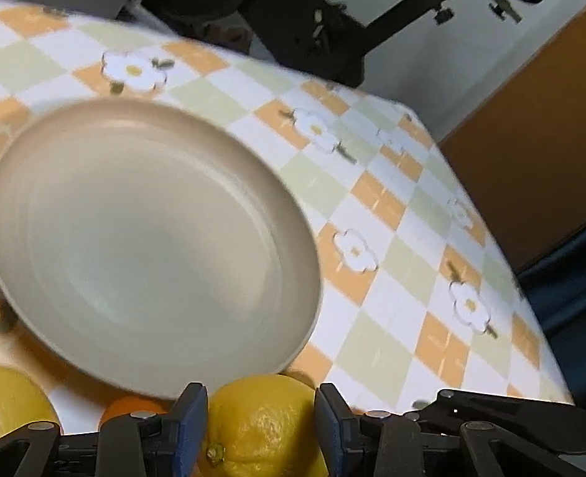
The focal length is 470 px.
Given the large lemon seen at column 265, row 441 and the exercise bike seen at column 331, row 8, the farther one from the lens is the exercise bike.
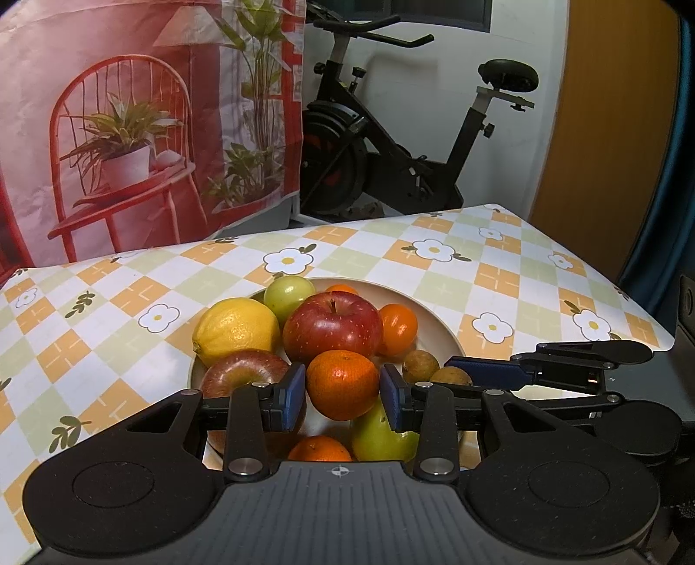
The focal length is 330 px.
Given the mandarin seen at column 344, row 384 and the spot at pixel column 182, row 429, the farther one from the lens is the mandarin seen at column 344, row 384.
